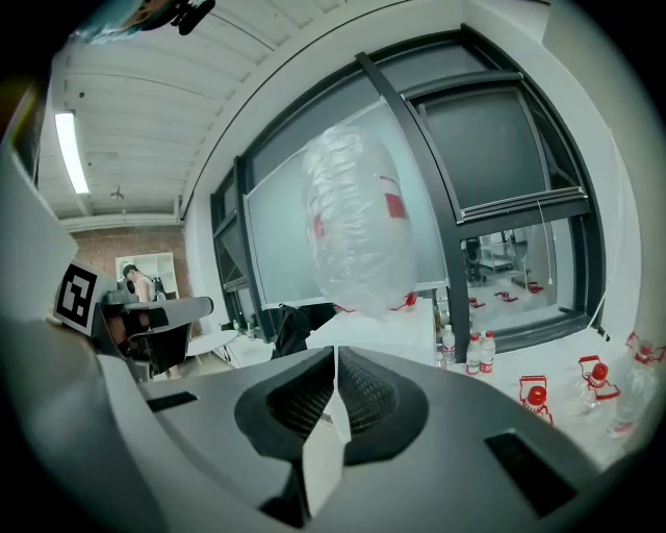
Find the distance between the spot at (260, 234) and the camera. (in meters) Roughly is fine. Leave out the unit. 1.64
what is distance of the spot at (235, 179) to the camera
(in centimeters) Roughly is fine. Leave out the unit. 172
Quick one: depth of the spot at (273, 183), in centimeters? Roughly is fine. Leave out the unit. 146
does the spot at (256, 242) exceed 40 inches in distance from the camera Yes
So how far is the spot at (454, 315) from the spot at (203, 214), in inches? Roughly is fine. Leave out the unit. 139
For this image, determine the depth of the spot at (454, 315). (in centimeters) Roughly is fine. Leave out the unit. 68
